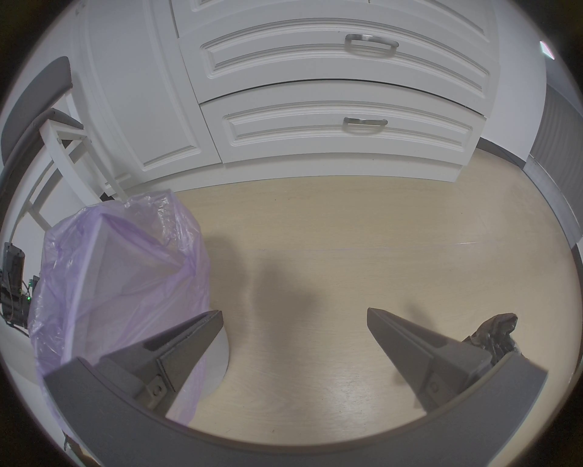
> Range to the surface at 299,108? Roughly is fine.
about 30 centimeters
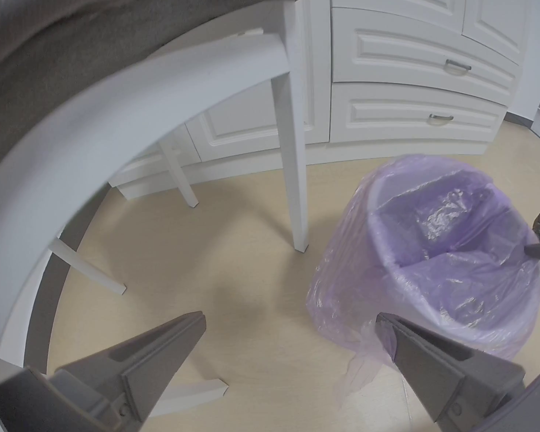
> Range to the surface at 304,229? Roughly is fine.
about 36 centimeters
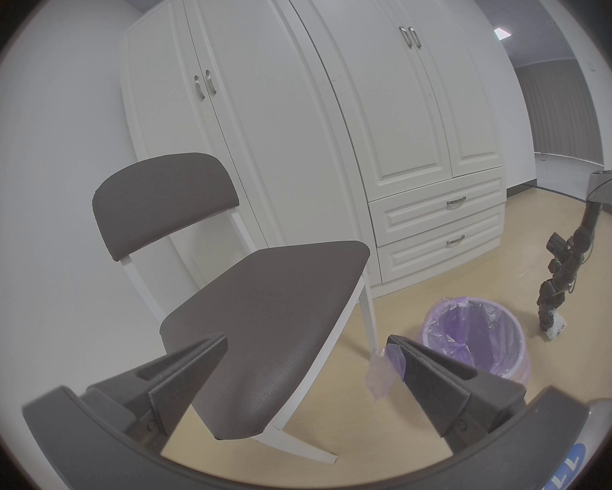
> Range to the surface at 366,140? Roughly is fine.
about 54 centimeters
